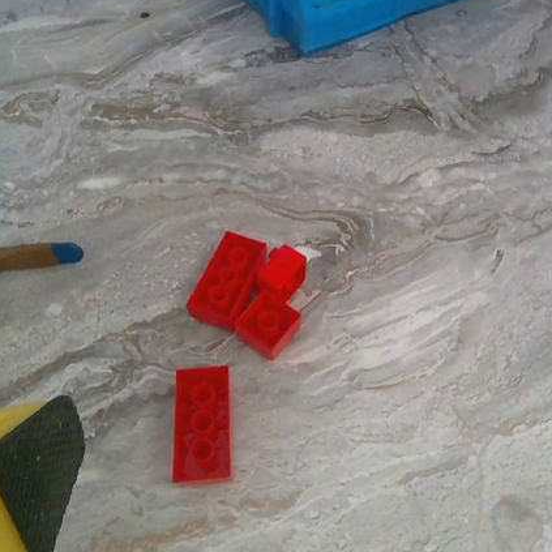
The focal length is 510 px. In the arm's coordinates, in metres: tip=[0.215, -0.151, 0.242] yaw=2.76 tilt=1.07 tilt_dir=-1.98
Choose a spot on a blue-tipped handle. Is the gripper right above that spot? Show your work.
Blue-tipped handle: at (31, 256)
Where the gripper would land: (306, 546)
Gap right in the image ≈ -0.198 m
Gap up in the image ≈ 0.172 m
Image right, in the arm's axes = (cos(yaw), sin(yaw)) = (cos(2.76), sin(2.76)) = (-0.928, 0.372)
Image up, in the arm's axes = (-sin(yaw), cos(yaw)) = (-0.372, -0.928)
Move = gap right · image right + gap up · image up = -0.198 · (-0.928, 0.372) + 0.172 · (-0.372, -0.928) = (0.120, -0.233) m
New position = tip + move = (0.215, -0.151) + (0.120, -0.233) = (0.335, -0.384) m
Distance to move = √(0.120² + (-0.233)²) = 0.262 m
Lined up (within 0.02 m)? 0.262 ≥ 0.02, so no
